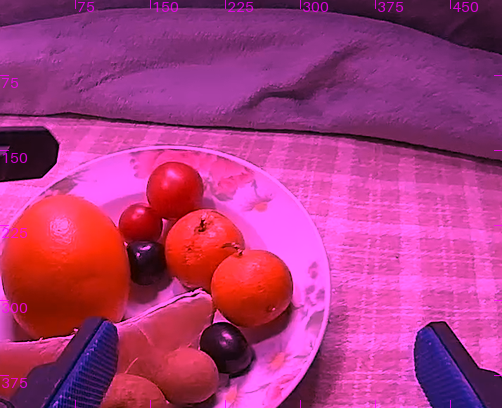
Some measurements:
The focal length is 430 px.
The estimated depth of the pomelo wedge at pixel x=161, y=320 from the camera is 17.9 cm.
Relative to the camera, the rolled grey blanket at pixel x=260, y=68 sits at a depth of 30.1 cm.
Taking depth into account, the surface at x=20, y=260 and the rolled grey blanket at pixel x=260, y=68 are 20.9 cm apart.
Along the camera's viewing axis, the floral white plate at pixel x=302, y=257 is 20.9 cm out.
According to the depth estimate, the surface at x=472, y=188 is 27.7 cm from the camera.
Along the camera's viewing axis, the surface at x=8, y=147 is 12.2 cm out.
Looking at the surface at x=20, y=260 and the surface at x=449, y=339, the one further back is the surface at x=20, y=260.
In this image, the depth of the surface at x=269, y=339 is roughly 18.9 cm.
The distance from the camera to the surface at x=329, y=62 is 28.9 cm.
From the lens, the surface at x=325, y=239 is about 25.3 cm away.
